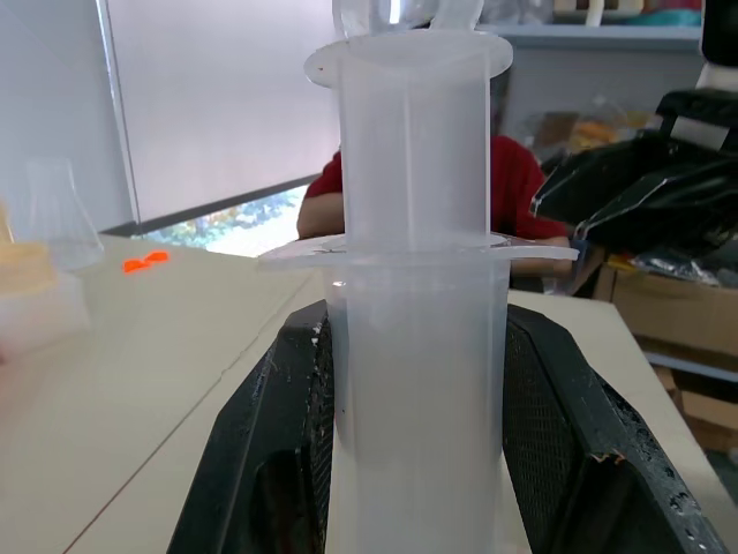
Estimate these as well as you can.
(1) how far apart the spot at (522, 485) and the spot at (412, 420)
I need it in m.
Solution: I get 0.02m.
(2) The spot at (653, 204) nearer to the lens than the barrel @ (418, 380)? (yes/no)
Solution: No.
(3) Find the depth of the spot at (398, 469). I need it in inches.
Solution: Its depth is about 3in.
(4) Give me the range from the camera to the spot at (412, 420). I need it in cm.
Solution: 8cm.
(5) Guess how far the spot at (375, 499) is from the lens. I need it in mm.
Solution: Roughly 90mm from the viewpoint.
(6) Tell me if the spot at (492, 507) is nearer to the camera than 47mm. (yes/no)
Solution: No.
